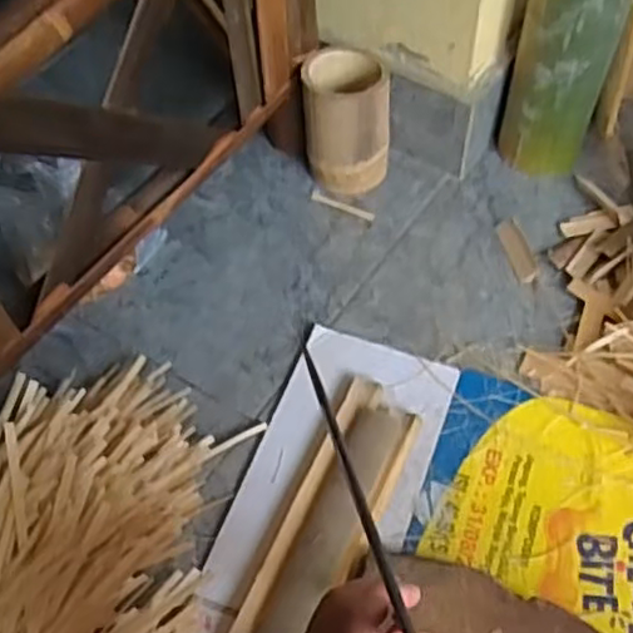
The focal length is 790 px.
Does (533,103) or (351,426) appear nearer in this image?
(351,426)

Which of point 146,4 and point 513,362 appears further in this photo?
point 513,362

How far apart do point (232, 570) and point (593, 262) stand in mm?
461

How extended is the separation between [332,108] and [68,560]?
1.576ft

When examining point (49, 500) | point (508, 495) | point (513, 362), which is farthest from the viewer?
point (513, 362)

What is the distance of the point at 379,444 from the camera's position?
2.164ft

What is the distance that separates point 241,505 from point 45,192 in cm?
36.5

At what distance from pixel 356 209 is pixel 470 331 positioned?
7.59 inches

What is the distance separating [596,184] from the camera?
0.851m

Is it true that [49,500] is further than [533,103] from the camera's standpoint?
No

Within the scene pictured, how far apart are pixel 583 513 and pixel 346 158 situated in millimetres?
421

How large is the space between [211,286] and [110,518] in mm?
283

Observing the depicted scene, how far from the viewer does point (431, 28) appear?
783 mm

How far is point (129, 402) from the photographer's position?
0.677m

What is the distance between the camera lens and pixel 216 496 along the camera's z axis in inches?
25.82

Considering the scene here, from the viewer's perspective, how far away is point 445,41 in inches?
30.82

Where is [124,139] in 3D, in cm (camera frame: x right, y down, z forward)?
(-15.4, -14.1, 65.2)

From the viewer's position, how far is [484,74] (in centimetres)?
80.6

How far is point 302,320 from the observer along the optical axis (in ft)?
2.503

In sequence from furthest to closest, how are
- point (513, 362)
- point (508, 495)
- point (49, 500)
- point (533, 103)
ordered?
point (533, 103), point (513, 362), point (508, 495), point (49, 500)

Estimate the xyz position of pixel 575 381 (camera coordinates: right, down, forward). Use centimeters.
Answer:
(23.6, 6.0, 70.7)

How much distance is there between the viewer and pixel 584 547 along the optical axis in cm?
62.5

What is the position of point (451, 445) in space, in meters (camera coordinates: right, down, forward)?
(0.119, 0.114, 0.680)
